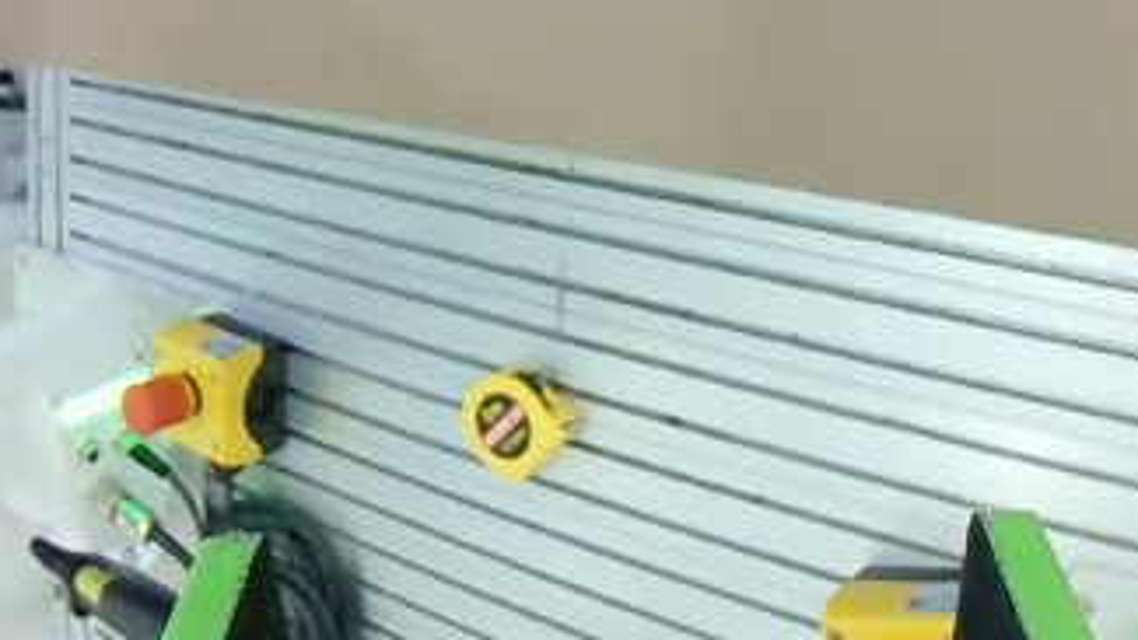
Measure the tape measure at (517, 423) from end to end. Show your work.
Actual size: about 5.9 cm
Edge pixels: (477, 383), (551, 458)
Size in pixels = sqrt((551 - 477)^2 + (458 - 383)^2) = 105 px
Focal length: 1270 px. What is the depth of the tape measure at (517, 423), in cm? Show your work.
Distance = focal length * actual size / size in pixels = 1270 * 5.9 / 105 = 71.4 cm
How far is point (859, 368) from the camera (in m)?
0.607
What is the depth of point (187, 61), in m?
0.633
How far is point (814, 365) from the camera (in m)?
0.620
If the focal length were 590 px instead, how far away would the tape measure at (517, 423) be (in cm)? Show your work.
Distance = focal length * actual size / size in pixels = 590 * 5.9 / 105 = 33.2 cm
